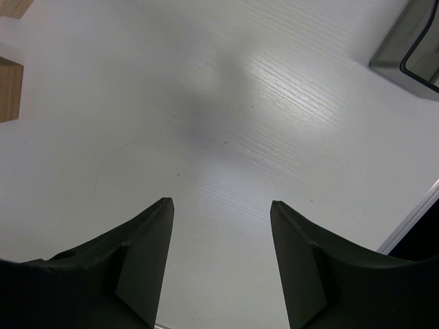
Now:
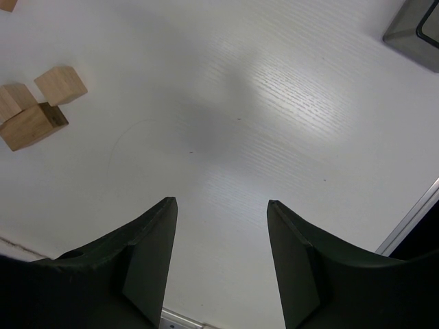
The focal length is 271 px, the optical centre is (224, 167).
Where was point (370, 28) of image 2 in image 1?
[356, 54]
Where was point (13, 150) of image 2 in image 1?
out of view
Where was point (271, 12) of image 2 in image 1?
[258, 37]
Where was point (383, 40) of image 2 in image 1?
[370, 66]
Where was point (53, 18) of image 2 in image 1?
[33, 41]
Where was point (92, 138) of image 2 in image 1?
[78, 160]
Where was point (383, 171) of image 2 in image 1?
[369, 191]
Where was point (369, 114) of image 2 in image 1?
[355, 137]
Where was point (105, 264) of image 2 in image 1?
on the gripper
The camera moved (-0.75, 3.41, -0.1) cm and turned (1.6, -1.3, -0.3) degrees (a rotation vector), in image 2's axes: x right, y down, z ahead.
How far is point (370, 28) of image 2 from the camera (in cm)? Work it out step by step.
Match in image 1: (356, 54)
Lens distortion: small
Without the rotation = (356, 54) rotated by (-1.6, 1.3, 0.3) degrees = (363, 62)
Shift in y = 62 − 28 = 34 px
Pixels from centre = 62 − 167 = -105 px
Depth = (focal length × move down − pixels from centre × move ahead) ÷ shift = (271 × 3.41 − (-105) × (-0.1)) ÷ 34 = (924.11 − 10.5) ÷ 34 = 913.61 ÷ 34 = 26.9 cm
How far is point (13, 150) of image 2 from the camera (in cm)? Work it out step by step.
Match in image 1: out of view, so can't triangulate
Depth by eye ≈ 29.6 cm
